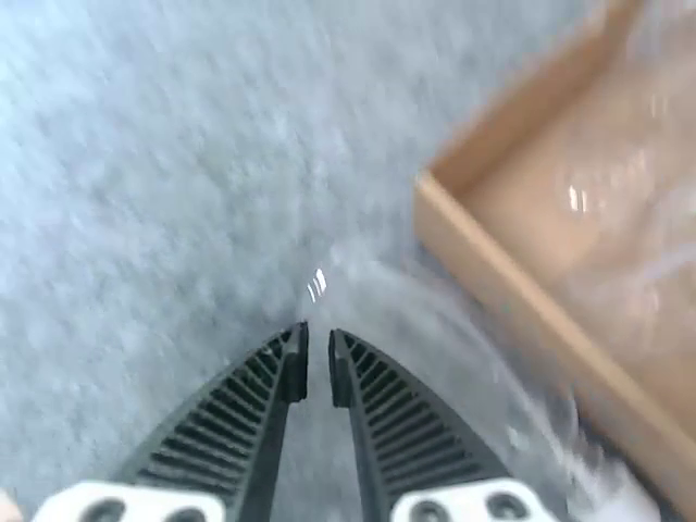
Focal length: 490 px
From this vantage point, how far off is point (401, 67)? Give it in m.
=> It's roughly 0.252m from the lens.
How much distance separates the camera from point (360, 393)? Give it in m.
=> That's 0.109m.
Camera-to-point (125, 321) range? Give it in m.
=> Maybe 0.214m.
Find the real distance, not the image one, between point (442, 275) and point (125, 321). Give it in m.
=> It comes to 0.139m.
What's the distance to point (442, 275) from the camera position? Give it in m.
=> Approximately 0.214m.
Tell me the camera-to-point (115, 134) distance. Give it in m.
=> Roughly 0.252m from the viewpoint.
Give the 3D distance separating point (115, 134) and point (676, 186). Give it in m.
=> They're about 0.268m apart.
